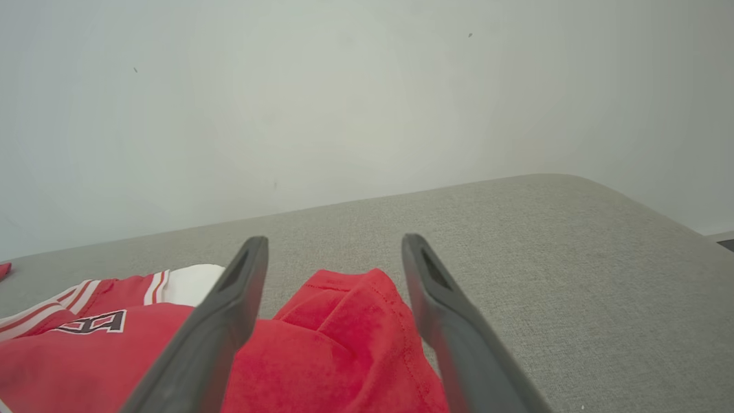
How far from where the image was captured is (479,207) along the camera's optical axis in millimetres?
426

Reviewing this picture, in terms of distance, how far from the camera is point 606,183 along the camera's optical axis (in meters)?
0.68

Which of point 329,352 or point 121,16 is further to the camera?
point 121,16

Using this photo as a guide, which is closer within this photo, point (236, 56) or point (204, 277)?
point (204, 277)

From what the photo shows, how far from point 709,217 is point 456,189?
0.62 metres

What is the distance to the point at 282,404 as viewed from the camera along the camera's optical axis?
17.5cm

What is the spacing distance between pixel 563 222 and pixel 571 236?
1.36 inches

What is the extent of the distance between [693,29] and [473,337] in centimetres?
80.8

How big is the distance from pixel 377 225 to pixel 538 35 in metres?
0.44

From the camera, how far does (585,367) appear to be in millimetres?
207

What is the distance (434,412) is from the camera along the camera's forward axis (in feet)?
0.58

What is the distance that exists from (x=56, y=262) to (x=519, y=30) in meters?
0.80

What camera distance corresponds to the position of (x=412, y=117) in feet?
2.04

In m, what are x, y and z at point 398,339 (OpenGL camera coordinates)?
(0.019, -0.081, -0.198)

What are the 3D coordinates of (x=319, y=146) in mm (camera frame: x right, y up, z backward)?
(-89, 112, -630)

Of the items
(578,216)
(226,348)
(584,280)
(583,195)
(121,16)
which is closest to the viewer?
(226,348)

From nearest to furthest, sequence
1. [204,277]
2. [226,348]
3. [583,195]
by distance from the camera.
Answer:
1. [226,348]
2. [204,277]
3. [583,195]

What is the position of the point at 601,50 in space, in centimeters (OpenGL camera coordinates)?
(39.4, 26.2, -59.8)

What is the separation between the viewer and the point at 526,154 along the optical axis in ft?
2.15

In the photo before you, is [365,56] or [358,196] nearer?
[365,56]

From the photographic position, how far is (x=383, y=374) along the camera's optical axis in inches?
7.25

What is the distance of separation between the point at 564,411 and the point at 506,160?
21.08 inches

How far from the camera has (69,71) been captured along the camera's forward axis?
563 mm
